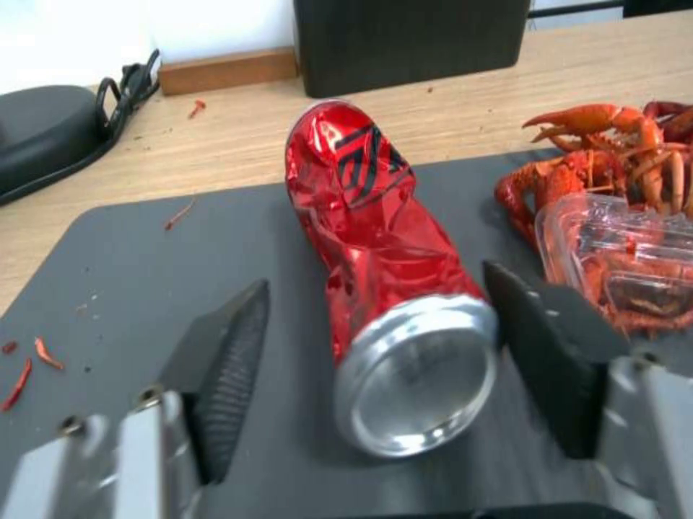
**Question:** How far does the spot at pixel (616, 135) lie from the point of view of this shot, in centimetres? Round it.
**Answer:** 20 cm.

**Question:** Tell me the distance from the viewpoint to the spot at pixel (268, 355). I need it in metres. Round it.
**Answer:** 0.16 m.

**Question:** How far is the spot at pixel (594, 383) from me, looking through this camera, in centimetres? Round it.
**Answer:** 9 cm.

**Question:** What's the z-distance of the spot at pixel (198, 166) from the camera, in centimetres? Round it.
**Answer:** 29 cm.

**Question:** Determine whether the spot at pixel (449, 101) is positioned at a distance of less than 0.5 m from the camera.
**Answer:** Yes.

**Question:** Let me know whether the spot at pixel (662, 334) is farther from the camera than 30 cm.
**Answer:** No.

